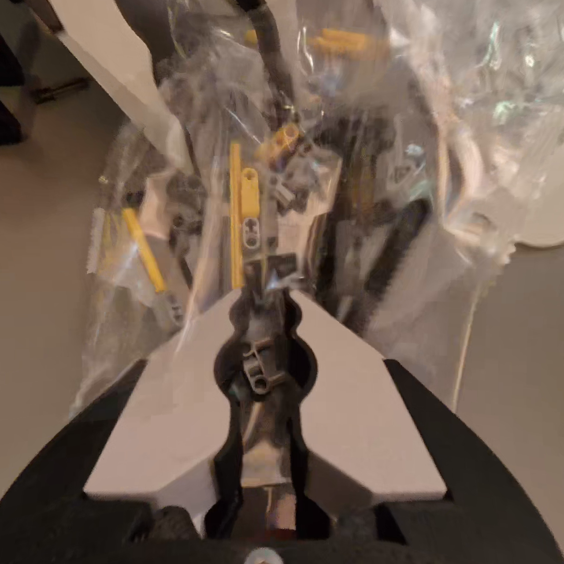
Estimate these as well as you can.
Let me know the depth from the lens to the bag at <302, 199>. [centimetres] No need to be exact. 17 cm from the camera.
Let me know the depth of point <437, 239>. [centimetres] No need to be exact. 16 cm from the camera.
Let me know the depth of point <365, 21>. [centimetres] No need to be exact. 20 cm from the camera.
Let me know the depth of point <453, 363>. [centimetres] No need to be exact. 16 cm from the camera.
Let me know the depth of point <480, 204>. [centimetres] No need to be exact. 16 cm from the camera.
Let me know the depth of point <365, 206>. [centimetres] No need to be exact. 17 cm from the camera.
